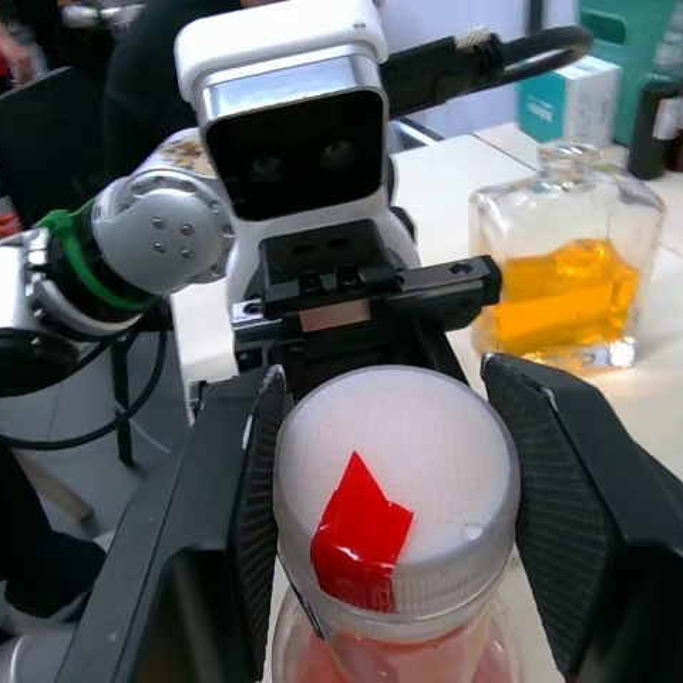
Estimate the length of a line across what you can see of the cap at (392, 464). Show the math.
Real span ~ 3.8 cm
Edges: (381, 366), (412, 622)
Span in pixels = sqrt((412 - 381)**2 + (622 - 366)**2) = 258 px
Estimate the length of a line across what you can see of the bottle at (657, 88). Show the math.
Real span ~ 3.3 cm
Edges: (643, 86), (682, 93)
Span in pixels = sqrt((682 - 643)**2 + (93 - 86)**2) = 40 px
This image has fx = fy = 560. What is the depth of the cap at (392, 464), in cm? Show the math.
Depth = focal length * real span / span in pixels = 560 * 3.8 / 258 = 8.2 cm
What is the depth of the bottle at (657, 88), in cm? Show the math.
Depth = focal length * real span / span in pixels = 560 * 3.3 / 40 = 46.2 cm
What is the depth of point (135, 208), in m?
0.233
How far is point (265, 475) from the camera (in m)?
0.076
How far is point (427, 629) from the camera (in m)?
0.079
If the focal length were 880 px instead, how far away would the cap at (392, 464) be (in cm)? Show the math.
Depth = focal length * real span / span in pixels = 880 * 3.8 / 258 = 13.0 cm
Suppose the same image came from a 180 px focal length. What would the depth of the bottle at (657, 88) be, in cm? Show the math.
Depth = focal length * real span / span in pixels = 180 * 3.3 / 40 = 14.8 cm
